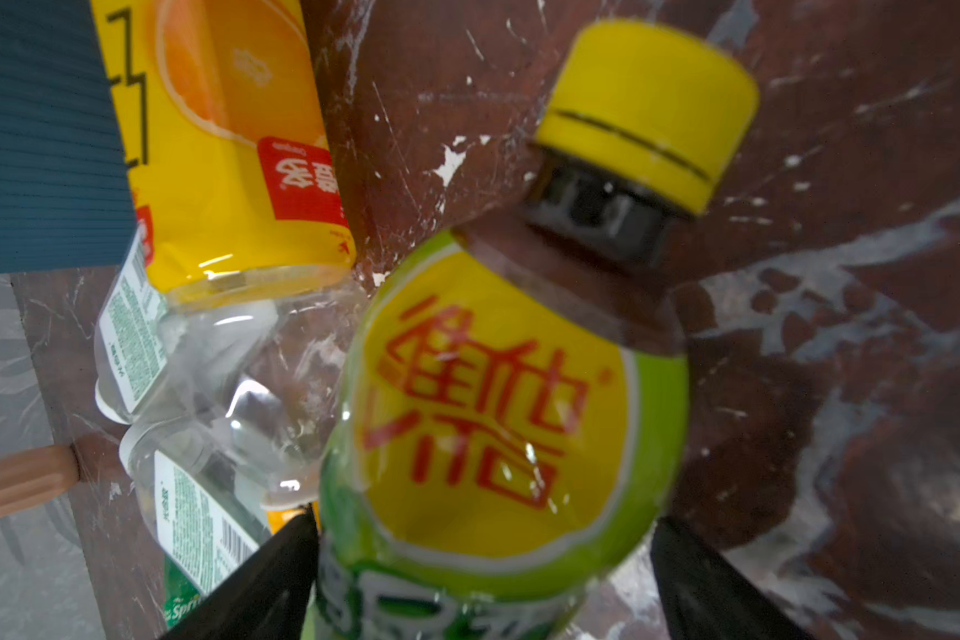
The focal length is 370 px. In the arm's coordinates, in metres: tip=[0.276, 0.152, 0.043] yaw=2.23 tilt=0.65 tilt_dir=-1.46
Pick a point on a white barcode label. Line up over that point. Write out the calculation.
White barcode label: pixel (205, 541)
Spot straight below the gripper: (477, 533)
Offset right in the picture ~ -0.141 m
Offset up in the picture ~ -0.054 m
Picture right, in the arm's axes = (cos(yaw), sin(yaw)) = (cos(2.23), sin(2.23)) = (-0.612, 0.790)
Picture up, in the arm's axes = (-sin(yaw), cos(yaw)) = (-0.790, -0.612)
Move = offset right * picture right + offset up * picture up = -0.141 * (-0.612, 0.790) + (-0.054) * (-0.790, -0.612) = (0.129, -0.078) m
Target = tip + move = (0.276, 0.152) + (0.129, -0.078) = (0.405, 0.074) m
Distance to move = sqrt(0.129**2 + (-0.078)**2) = 0.151 m
Lined up to begin with (within 0.02 m)? 0.151 >= 0.02, so no
